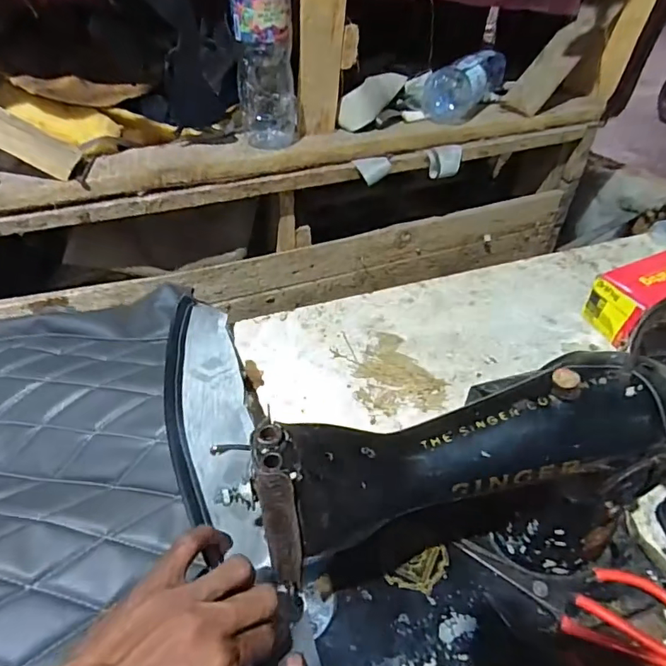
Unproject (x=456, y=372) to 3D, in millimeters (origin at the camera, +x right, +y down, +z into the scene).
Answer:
(139, 44, 560)

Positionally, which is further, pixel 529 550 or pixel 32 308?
pixel 32 308

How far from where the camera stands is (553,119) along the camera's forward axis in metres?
0.736

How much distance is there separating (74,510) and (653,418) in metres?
0.445

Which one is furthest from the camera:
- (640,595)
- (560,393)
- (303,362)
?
(303,362)

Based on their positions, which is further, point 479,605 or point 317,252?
point 317,252

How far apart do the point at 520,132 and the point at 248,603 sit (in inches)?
28.13

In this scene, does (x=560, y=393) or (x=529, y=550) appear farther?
(x=529, y=550)

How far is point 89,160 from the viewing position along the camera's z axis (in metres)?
0.592

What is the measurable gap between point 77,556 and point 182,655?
0.165 metres

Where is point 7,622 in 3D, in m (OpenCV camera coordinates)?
(-0.235, 0.209, 0.359)

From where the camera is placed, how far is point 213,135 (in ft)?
2.122

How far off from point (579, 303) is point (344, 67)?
1.372ft

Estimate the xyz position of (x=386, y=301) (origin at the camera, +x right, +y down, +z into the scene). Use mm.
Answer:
(70, -42, 653)

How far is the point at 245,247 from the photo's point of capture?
2.394 ft

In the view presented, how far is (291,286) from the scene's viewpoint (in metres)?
0.736

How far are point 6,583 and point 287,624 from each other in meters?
0.214

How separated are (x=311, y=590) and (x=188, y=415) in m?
0.182

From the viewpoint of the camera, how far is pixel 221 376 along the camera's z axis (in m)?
0.498

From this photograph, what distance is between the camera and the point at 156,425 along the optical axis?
17.98 inches

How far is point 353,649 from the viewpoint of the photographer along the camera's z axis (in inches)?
14.32

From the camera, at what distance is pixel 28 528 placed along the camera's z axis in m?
0.405

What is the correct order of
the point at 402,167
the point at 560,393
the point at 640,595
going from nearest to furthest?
the point at 560,393, the point at 640,595, the point at 402,167
